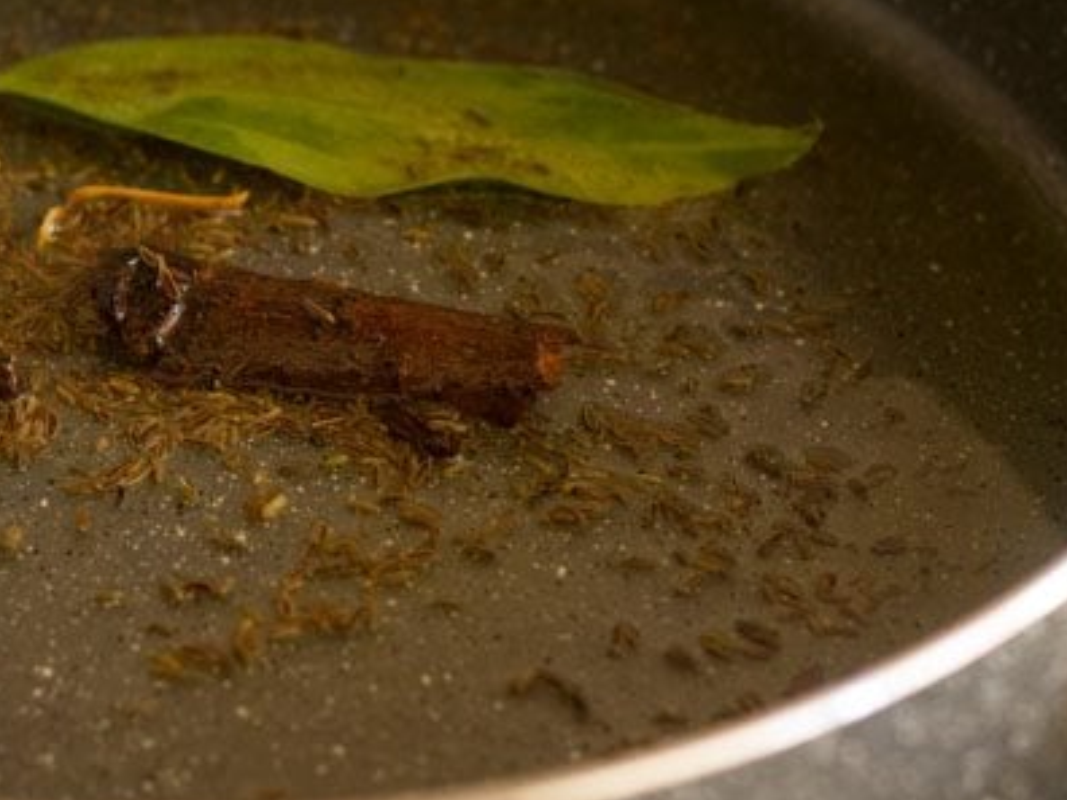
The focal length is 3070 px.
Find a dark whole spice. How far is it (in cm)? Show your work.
Location: (321, 335)
Opposite edges: (95, 297), (559, 378)
Size in the image = √((559 - 95)² + (378 - 297)²) = 471 px
True size ≈ 5.1 cm
Distance from the camera = focal length × true size / size in the image = 3070 × 5.1 / 471 = 33.2 cm
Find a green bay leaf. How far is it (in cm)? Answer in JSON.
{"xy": [394, 117], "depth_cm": 36.4}
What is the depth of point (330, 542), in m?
0.32
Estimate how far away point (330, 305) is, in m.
0.33
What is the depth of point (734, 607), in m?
0.31
